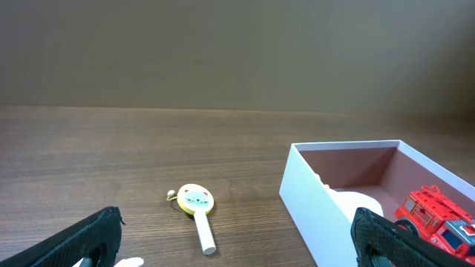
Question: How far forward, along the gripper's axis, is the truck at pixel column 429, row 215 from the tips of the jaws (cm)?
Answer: ~14.0 cm.

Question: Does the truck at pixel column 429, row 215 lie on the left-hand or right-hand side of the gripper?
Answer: Right.

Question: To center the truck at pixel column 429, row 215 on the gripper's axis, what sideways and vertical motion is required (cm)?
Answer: Right: 22.6 cm, down: 13.8 cm.

